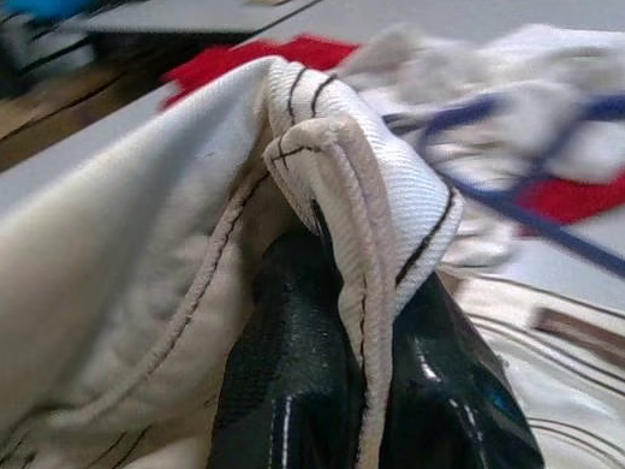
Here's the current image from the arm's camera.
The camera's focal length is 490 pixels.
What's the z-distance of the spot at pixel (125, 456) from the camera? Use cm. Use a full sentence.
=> The range from the camera to the spot at pixel (125, 456) is 10.5 centimeters.
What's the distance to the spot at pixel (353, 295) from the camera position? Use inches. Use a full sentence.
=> The distance from the camera to the spot at pixel (353, 295) is 2.4 inches.
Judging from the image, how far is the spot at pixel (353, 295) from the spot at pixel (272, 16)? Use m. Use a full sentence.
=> The estimated distance from the spot at pixel (272, 16) to the spot at pixel (353, 295) is 0.878 meters.
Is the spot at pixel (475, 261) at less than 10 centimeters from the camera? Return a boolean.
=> false
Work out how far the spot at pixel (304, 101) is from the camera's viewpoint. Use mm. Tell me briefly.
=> The depth of the spot at pixel (304, 101) is 75 millimeters.
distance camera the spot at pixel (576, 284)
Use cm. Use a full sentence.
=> From the viewpoint of this photo, the spot at pixel (576, 284) is 27.4 centimeters away.
